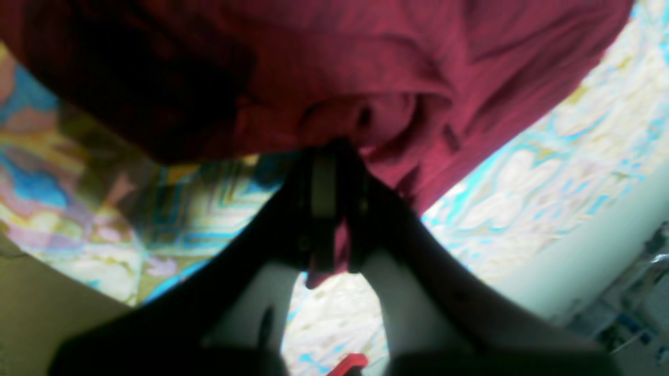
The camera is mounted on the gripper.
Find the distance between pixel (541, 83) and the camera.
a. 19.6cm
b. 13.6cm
b
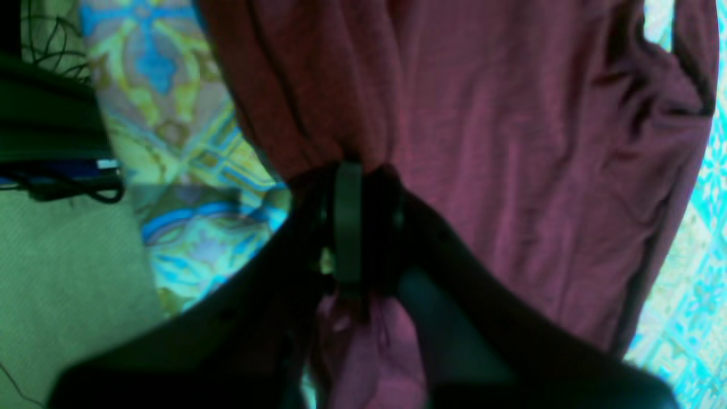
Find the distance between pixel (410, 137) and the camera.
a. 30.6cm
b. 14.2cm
b
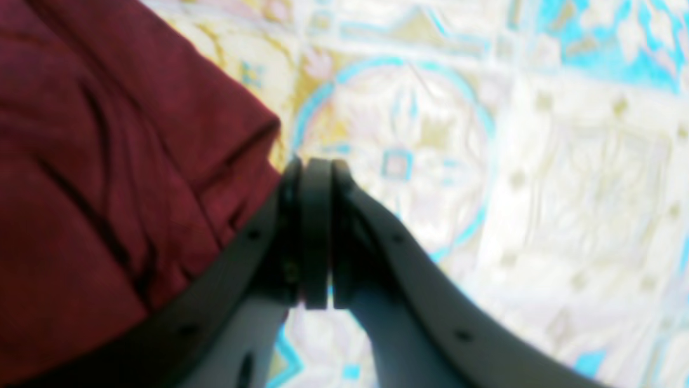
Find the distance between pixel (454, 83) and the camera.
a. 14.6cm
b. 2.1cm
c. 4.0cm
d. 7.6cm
a
